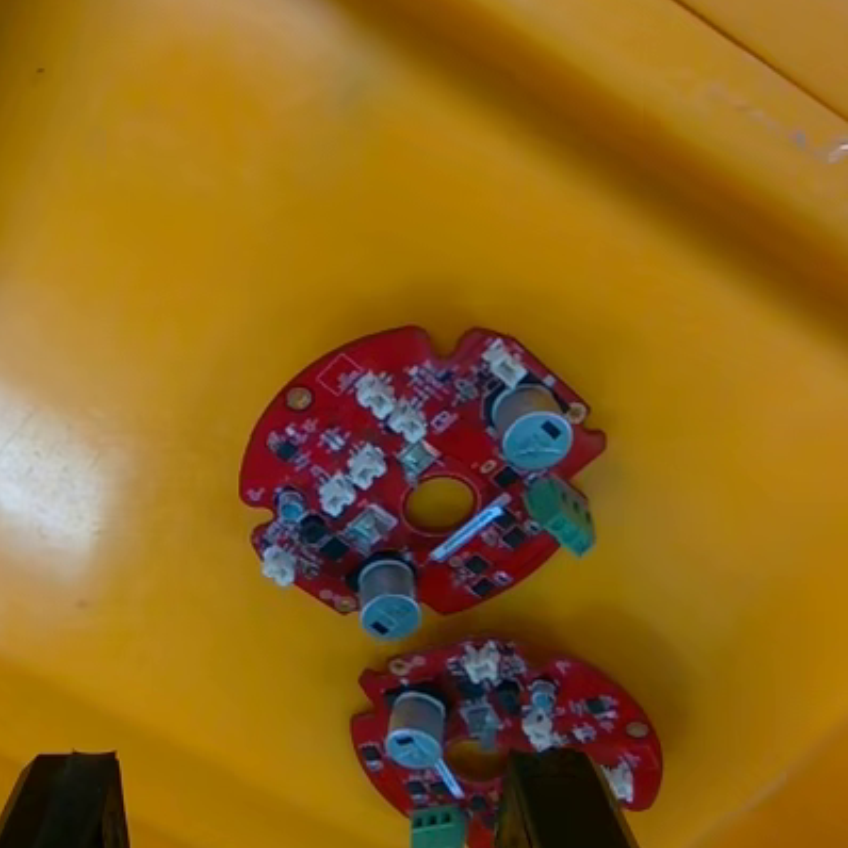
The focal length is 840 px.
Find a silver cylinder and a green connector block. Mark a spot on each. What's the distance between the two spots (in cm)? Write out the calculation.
Silver cylinder: at (388, 595), depth ≈ 21.7 cm
Green connector block: at (565, 514), depth ≈ 20.9 cm
Gap in the image plane ≈ 4.9 cm
Depth gap = 21.7 − 20.9 = 0.8 cm
Straight-line distance = √(gap in the image plane² + depth gap²) = √(4.9² + 0.8²) = 5.0 cm
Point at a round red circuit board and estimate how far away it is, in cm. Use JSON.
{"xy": [495, 697], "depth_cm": 24.2}
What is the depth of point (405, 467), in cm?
21.4
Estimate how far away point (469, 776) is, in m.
0.262
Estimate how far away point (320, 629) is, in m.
0.251
